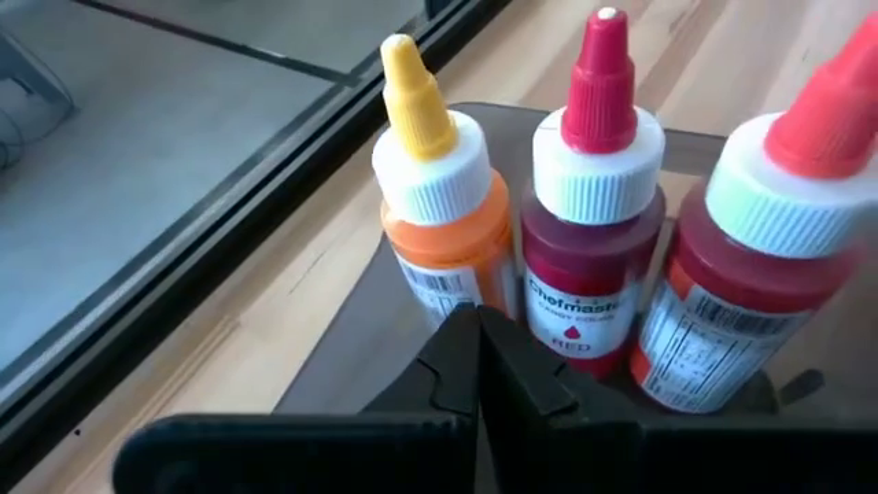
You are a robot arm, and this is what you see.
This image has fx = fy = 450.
Does the red bottle at x=593, y=205 lie within pixel columns 0 to width / 2?
No.

Once the picture is rotated 180 degrees, which would have the larger top-origin y pixel value, the red pointed cap at x=598, y=121 or the orange bottle at x=446, y=224?
The red pointed cap.

Suppose each object is pasted where the other one was. Is the orange bottle at x=446, y=224 now to the right or left of the red pointed cap at x=598, y=121?
Right.

If you cut the photo vertically between the orange bottle at x=446, y=224 and the red pointed cap at x=598, y=121, would the red pointed cap at x=598, y=121 be on the right-hand piece?
Yes.

If the robot turns its camera a little to the left, does the red bottle at x=593, y=205 move toward the middle of the view?
No.

Using the usual image convention with the origin at the top-left corner, which has a smaller row index: the red pointed cap at x=598, y=121 or the red bottle at x=593, y=205?
The red pointed cap.

